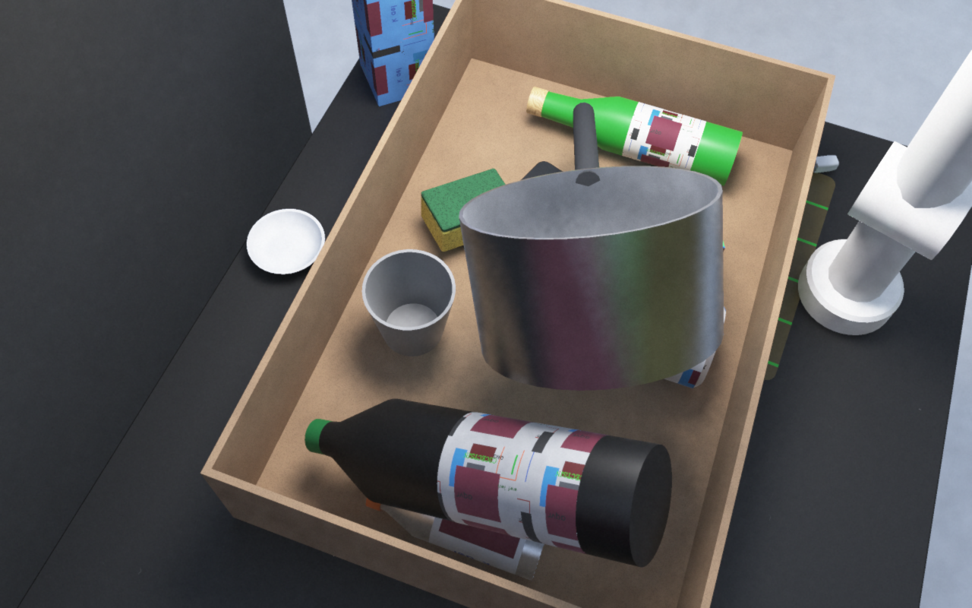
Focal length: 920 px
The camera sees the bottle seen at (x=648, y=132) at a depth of 0.98 metres.
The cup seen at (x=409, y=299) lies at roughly 0.93 metres from the camera.
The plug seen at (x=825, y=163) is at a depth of 1.02 metres.
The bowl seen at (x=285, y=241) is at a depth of 0.97 metres.
